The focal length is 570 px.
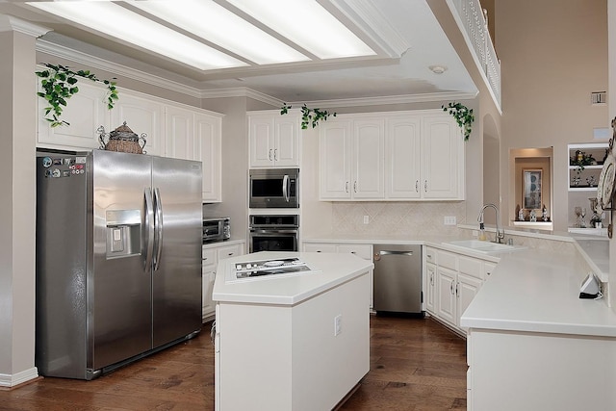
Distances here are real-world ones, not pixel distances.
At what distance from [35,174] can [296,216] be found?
117 inches

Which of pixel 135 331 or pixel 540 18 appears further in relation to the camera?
pixel 540 18

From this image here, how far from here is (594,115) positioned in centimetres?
938

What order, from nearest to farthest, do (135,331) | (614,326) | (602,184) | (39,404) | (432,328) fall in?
(614,326) < (602,184) < (39,404) < (135,331) < (432,328)

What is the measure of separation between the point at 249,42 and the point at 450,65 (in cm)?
203

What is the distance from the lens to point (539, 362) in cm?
215

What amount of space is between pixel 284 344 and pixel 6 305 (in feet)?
7.58

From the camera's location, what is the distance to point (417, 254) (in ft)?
20.5

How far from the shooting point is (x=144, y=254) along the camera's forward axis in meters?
4.53

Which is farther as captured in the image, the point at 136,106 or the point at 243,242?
the point at 243,242

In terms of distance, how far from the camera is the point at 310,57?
4.75 meters

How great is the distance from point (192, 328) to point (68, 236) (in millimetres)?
1566

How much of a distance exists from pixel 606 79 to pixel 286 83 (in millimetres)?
5992

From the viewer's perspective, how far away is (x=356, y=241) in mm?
6359

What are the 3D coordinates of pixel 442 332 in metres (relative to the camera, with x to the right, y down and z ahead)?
(1.32, 1.25, 5.57)

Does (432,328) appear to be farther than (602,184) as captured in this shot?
Yes

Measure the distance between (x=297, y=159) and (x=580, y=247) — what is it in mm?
3611

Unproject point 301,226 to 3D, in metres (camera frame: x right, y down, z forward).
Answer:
(-0.07, 0.24, 6.41)

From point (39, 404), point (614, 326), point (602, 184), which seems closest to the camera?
point (614, 326)

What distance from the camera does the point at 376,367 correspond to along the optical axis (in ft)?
14.4

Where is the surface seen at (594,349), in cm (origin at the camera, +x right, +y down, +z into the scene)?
(106, 53, 209)

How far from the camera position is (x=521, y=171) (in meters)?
11.2

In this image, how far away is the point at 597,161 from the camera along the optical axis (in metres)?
9.37
